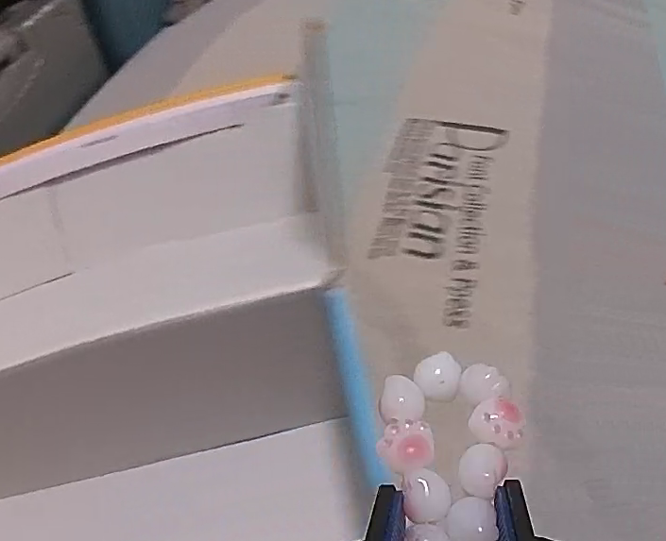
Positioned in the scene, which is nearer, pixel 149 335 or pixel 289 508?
pixel 149 335

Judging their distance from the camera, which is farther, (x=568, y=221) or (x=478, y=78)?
(x=478, y=78)

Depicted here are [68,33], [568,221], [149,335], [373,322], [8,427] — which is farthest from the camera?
[68,33]

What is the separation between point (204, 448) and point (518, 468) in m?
0.19

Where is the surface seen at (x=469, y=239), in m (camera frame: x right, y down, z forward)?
(0.103, -0.025, 0.438)

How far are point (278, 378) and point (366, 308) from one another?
0.376 feet

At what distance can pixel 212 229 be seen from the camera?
480 millimetres

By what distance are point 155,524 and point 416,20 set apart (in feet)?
2.23

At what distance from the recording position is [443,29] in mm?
712

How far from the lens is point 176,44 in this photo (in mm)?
801

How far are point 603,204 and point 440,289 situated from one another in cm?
17.1

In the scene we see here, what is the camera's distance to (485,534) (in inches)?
4.14

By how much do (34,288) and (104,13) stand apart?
54.9 centimetres

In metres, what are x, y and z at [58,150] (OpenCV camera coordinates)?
(-0.236, -0.108, 0.449)

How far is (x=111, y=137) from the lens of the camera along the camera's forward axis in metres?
0.45

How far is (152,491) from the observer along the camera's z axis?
331 millimetres

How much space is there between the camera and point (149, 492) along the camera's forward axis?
33.1cm

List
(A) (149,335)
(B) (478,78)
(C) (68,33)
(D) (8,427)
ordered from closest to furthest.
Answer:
(A) (149,335) < (D) (8,427) < (B) (478,78) < (C) (68,33)

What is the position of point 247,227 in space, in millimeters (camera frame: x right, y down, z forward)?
(-72, -37, 481)

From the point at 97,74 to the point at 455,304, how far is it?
0.73 meters

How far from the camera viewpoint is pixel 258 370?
0.30 m

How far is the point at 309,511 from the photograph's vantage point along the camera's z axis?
309 millimetres

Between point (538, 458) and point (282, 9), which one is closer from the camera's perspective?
point (538, 458)
